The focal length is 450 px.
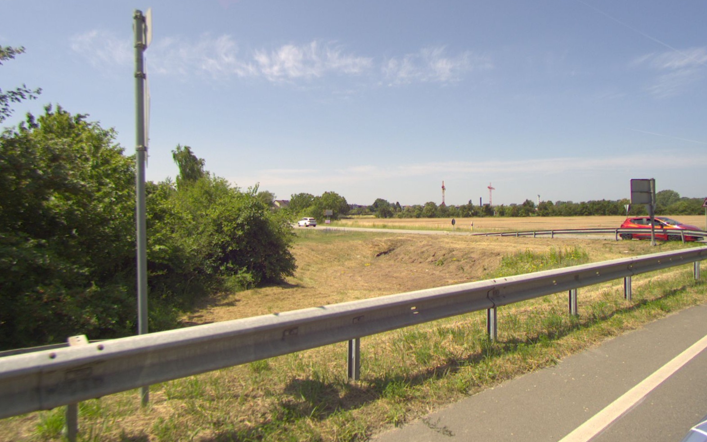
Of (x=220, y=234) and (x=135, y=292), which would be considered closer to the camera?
(x=135, y=292)

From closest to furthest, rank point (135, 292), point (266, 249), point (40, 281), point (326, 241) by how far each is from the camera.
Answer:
point (40, 281)
point (135, 292)
point (266, 249)
point (326, 241)

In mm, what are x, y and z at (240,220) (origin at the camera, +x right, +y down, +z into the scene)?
(-3782, -4, 14883)

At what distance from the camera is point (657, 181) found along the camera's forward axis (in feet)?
77.2

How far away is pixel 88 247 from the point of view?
356 inches

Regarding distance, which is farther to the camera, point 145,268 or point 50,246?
point 145,268

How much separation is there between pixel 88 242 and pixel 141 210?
1.18 meters

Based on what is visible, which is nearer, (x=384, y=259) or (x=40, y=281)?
(x=40, y=281)

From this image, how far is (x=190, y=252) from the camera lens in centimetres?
1369

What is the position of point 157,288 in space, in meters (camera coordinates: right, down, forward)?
(-5.00, 1.65, 11.39)

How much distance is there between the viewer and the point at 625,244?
81.3 ft

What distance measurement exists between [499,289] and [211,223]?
9.72 meters

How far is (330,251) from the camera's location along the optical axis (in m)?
33.8

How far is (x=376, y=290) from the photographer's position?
22.7m

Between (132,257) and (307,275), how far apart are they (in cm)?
1581

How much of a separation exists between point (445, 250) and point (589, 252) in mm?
10132

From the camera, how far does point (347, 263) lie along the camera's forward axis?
32.2m

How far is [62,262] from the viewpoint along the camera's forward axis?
305 inches

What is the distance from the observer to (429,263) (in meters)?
29.4

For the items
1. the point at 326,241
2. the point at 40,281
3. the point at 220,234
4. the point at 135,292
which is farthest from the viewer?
the point at 326,241

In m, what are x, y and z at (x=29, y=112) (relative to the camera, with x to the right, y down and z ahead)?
(-16.22, -5.24, 22.02)

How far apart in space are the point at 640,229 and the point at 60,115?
30.5m

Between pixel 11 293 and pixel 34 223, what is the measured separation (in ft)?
6.64
